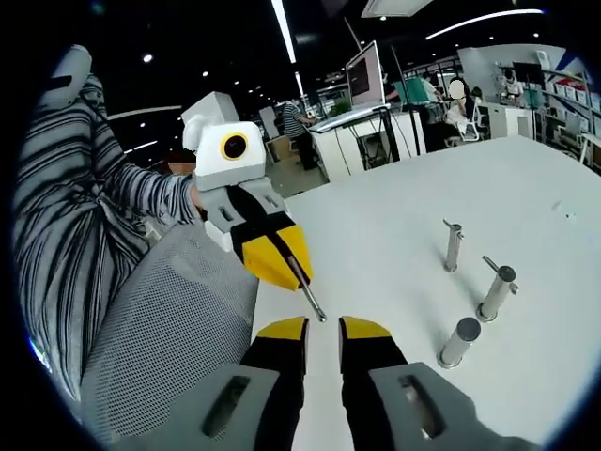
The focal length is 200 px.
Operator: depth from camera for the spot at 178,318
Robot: I'd say 189 mm.
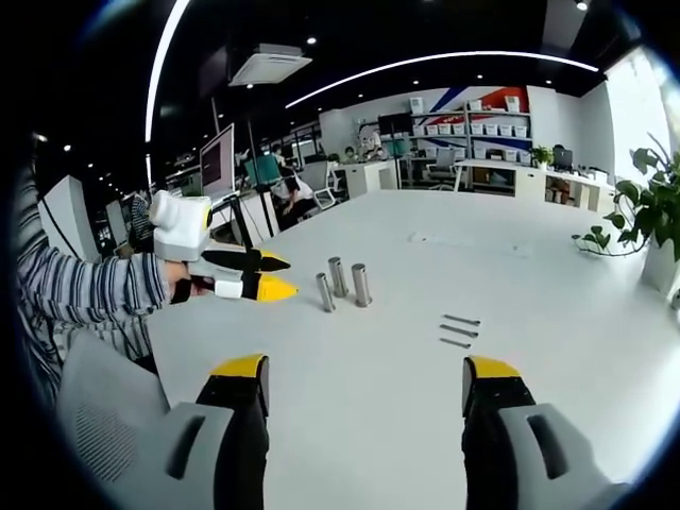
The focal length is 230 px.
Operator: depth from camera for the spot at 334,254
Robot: I'd say 518 mm.
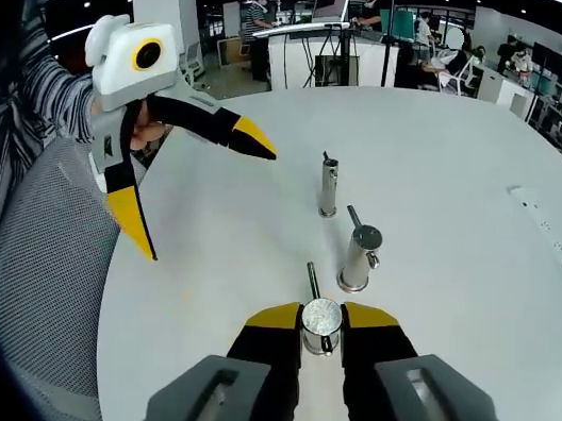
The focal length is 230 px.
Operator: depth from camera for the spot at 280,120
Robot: I'd say 389 mm.
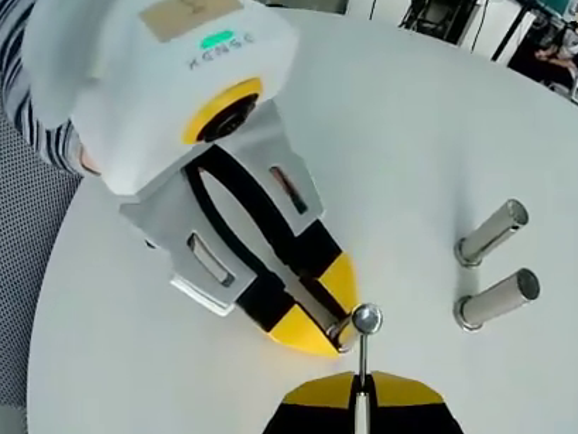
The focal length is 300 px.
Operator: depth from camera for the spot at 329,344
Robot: I'd say 144 mm.
